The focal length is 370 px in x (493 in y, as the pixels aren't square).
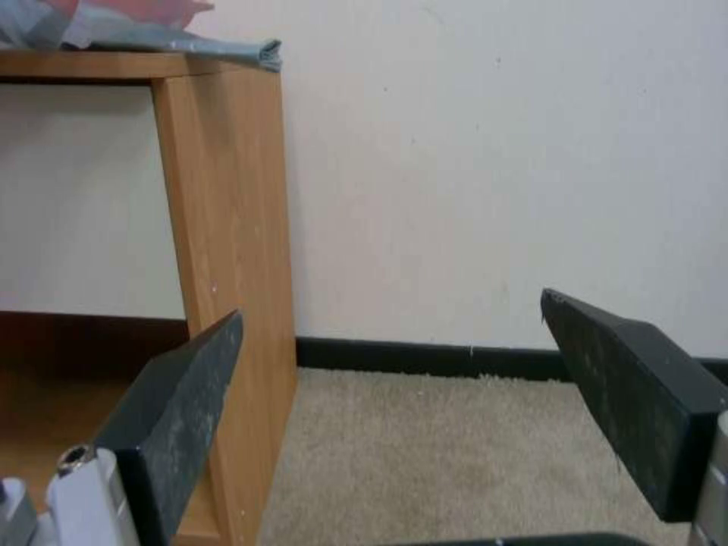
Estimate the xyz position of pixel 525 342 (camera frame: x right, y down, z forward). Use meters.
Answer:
(0.332, 0.102, 0.758)

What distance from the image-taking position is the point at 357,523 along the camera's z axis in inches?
20.18

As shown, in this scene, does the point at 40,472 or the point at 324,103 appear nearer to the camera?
the point at 40,472

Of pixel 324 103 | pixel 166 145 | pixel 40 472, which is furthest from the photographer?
pixel 324 103

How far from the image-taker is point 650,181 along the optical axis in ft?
2.109

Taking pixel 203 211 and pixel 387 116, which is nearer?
pixel 203 211

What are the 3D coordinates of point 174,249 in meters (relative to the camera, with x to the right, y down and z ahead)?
(-0.161, -0.017, 0.313)

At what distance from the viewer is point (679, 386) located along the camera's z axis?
0.076m

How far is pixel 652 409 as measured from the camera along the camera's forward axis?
0.262 ft

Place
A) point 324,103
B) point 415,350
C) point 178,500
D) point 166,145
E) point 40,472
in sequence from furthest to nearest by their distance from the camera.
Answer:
point 415,350 > point 324,103 > point 40,472 > point 166,145 > point 178,500

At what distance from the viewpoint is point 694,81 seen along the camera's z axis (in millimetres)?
590

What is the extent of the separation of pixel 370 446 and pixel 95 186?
0.474 meters

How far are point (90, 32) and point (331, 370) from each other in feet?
1.920

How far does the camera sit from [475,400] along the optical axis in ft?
2.317

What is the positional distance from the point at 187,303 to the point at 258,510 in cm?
28.0

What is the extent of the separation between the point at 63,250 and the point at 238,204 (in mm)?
160

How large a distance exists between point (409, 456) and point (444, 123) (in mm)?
418

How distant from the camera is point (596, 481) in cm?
57.6

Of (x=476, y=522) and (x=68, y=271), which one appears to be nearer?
(x=68, y=271)

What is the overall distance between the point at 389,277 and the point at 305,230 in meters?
0.173

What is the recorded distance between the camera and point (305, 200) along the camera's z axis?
2.201 feet

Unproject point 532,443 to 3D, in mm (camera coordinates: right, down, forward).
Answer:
(289, 215, 632)

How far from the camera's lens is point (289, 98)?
0.614 meters
